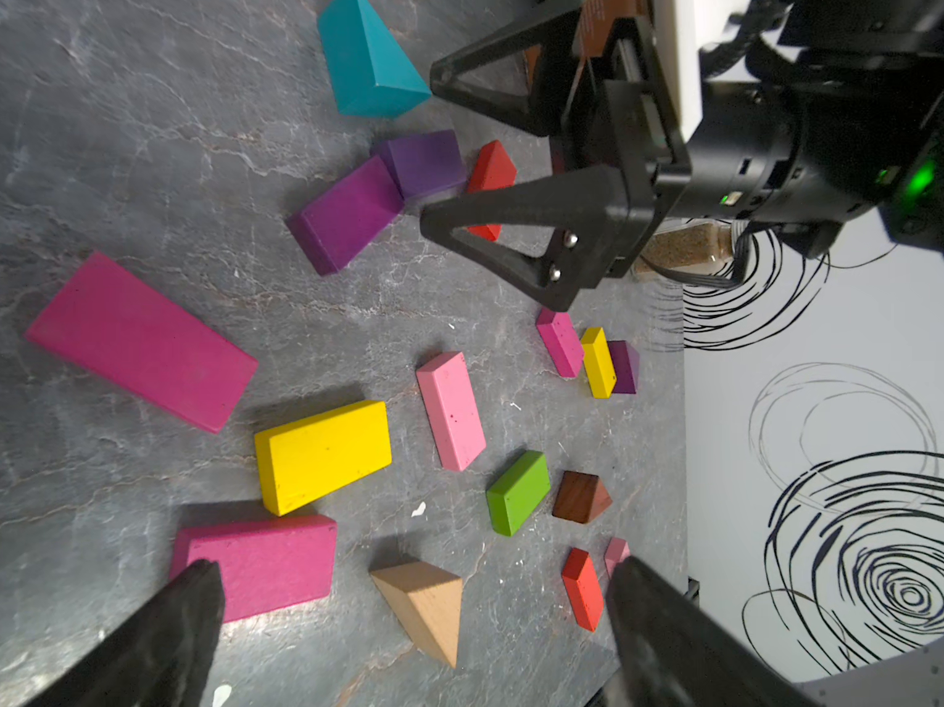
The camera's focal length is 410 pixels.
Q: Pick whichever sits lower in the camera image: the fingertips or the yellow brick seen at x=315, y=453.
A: the fingertips
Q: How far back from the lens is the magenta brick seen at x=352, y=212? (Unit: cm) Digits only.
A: 19.2
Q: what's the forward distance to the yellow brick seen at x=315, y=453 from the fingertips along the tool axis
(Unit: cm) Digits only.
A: 7.2
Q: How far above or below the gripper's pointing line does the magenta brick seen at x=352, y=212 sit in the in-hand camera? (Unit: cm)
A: up: 5.1
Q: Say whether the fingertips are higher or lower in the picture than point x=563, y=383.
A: lower
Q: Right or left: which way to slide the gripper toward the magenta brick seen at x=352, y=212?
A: left
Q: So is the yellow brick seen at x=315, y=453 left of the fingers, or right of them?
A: left
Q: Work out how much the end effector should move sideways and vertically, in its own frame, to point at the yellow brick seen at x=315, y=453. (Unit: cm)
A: left: 4.0, down: 2.9
